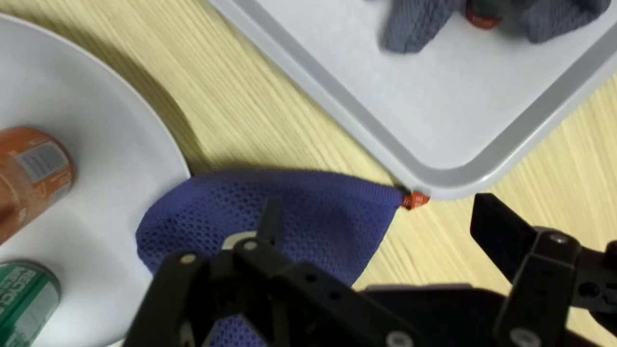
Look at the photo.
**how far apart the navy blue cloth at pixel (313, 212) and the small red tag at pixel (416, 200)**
8.3 cm

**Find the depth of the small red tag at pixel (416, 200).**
27.4 cm

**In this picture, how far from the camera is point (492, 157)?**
27.8 cm

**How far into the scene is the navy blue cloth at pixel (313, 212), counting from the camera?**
25.3 cm

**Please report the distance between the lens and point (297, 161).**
27.2 cm

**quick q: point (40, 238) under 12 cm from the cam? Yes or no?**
no

